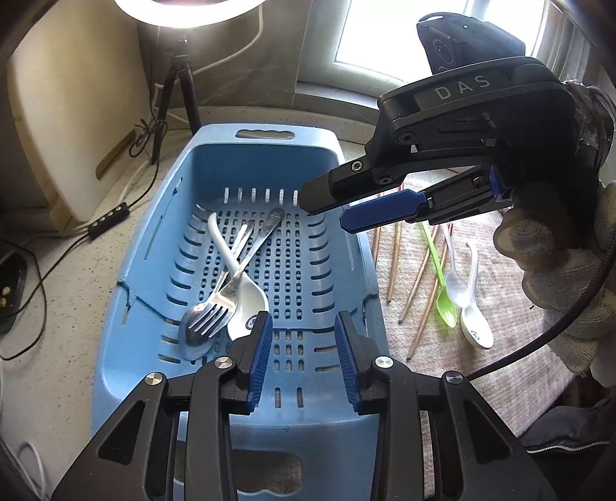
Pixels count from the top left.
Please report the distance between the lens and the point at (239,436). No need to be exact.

The depth is 90 mm.

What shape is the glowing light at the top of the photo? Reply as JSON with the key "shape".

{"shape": "ring"}

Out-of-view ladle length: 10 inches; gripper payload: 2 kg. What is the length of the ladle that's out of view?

10 inches

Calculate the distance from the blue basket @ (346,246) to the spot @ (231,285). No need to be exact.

Around 106 mm, point to point.

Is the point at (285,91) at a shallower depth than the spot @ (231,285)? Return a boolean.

False

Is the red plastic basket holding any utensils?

Yes, but the basket is blue.

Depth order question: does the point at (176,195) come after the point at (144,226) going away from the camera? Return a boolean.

True

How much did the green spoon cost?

Can't tell from the photo.

